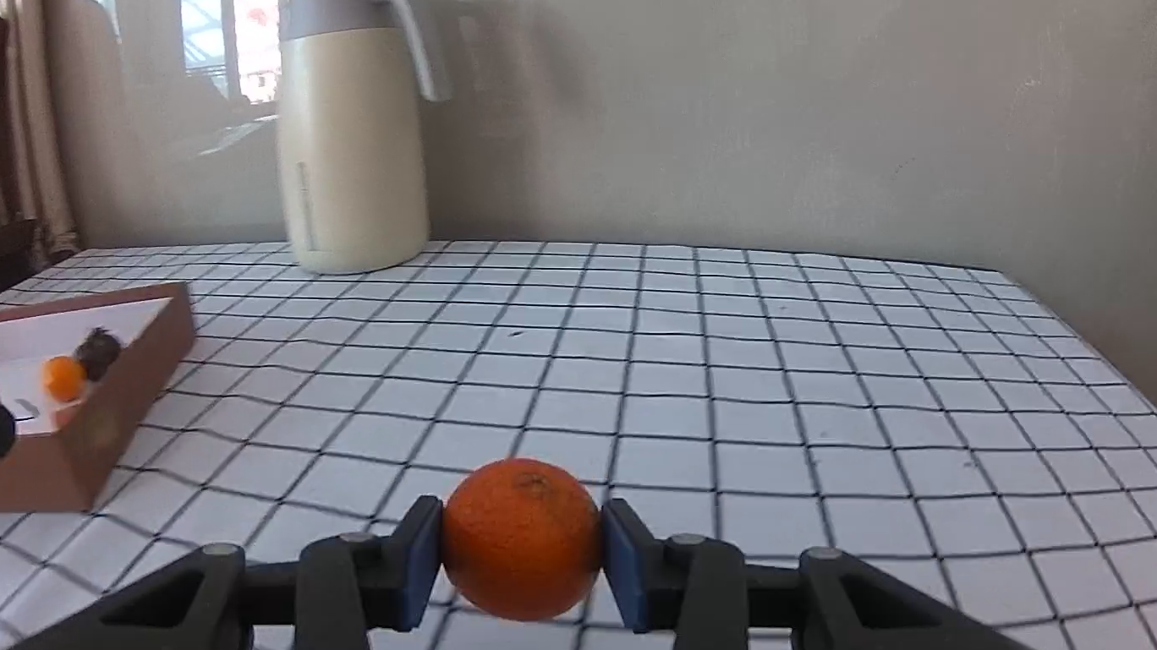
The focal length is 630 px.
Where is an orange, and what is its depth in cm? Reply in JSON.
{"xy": [521, 522], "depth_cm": 12.6}
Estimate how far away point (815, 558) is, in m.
0.088
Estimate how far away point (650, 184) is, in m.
0.605
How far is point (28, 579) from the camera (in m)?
0.213
